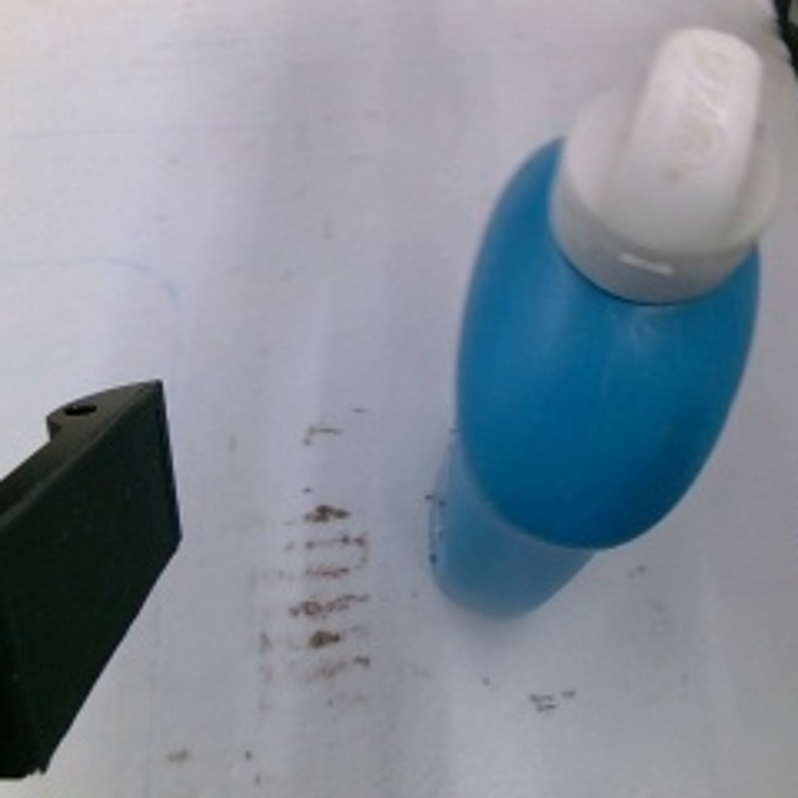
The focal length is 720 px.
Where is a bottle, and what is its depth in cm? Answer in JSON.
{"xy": [613, 287], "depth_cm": 11.0}
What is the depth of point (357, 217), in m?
0.327
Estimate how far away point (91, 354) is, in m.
0.299
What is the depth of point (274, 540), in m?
0.273
